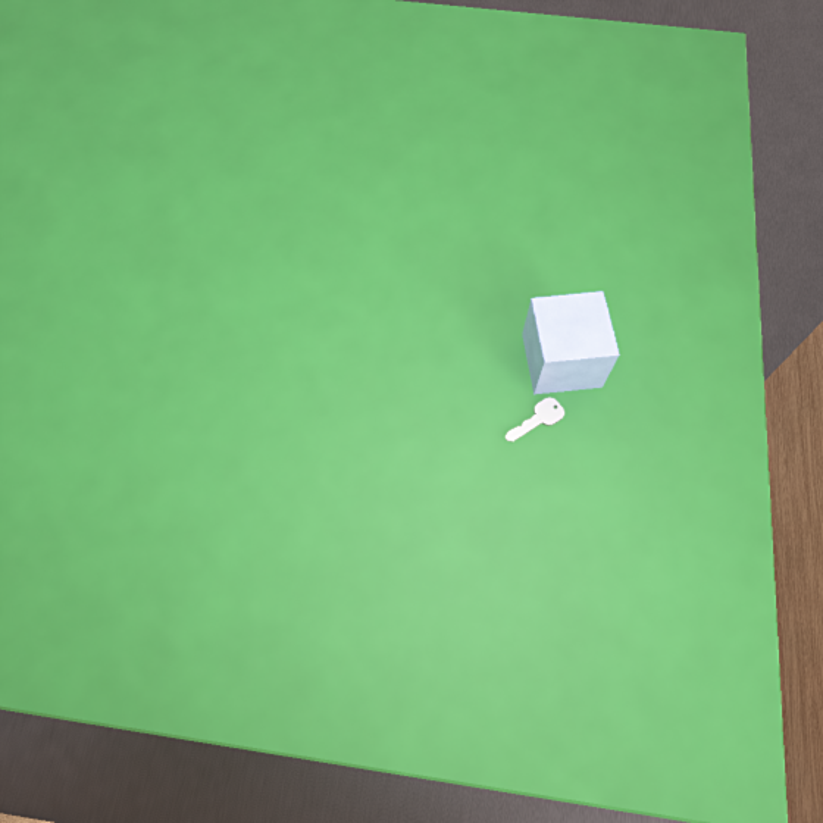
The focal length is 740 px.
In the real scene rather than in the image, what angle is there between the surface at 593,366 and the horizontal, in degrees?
90 degrees.
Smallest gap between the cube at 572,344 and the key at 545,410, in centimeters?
0.6 centimetres.
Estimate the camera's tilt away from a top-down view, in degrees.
24 degrees.
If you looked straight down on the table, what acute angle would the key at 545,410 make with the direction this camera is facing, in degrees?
57 degrees.
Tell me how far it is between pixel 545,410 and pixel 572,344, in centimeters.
6.4 centimetres.
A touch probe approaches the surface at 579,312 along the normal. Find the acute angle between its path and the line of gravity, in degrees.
0 degrees.
